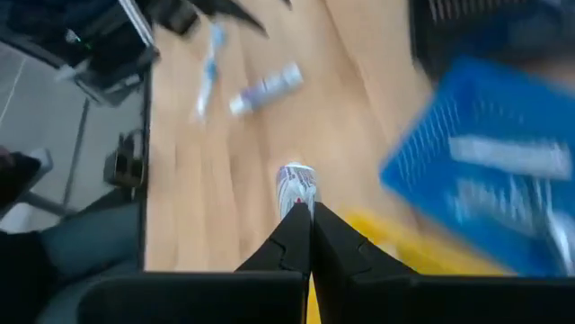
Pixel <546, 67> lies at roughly 0.25 m from the camera.
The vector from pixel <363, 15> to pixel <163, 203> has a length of 0.36 m.
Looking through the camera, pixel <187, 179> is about 0.40 m away.
